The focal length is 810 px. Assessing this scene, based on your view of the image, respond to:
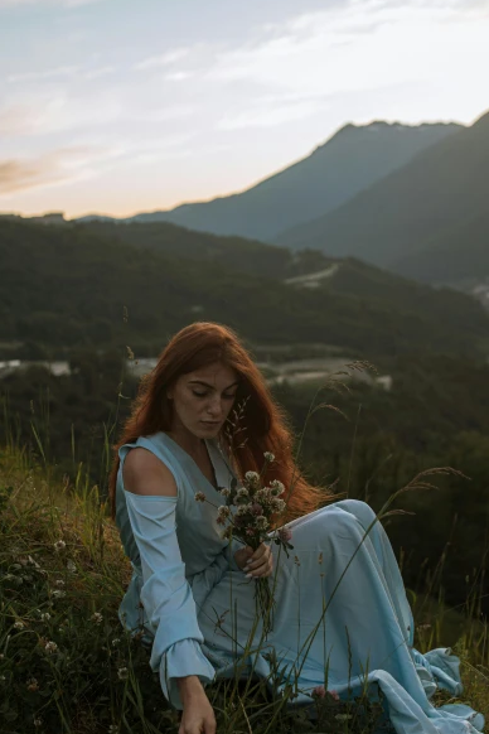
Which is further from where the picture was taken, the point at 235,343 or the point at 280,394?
the point at 280,394

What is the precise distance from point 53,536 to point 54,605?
604 mm

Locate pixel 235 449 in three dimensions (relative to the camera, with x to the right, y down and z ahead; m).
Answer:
(-0.03, 0.29, 2.88)

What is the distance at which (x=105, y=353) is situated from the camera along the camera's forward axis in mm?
26700

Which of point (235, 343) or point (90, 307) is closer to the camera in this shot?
point (235, 343)

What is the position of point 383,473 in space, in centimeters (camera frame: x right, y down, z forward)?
(345, 265, 2026)

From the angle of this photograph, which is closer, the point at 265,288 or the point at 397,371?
the point at 397,371

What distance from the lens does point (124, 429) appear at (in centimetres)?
282

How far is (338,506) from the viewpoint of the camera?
2.70 meters

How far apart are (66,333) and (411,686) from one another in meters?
35.8

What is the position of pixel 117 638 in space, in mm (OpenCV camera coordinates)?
(-395, 847, 2501)

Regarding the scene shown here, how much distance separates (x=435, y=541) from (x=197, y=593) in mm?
17592

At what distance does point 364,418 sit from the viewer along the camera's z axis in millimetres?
30383

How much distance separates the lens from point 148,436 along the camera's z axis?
266 centimetres

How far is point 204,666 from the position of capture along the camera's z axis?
213 cm

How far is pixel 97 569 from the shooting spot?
3.36 m

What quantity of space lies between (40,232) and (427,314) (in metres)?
37.7

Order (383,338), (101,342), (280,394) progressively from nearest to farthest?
(280,394)
(101,342)
(383,338)

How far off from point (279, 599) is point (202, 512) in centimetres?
39

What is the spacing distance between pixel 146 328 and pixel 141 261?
1454 centimetres

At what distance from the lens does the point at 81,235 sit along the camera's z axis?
2425 inches

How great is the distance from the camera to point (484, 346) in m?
72.4

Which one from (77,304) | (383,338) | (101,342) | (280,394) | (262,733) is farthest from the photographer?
(383,338)
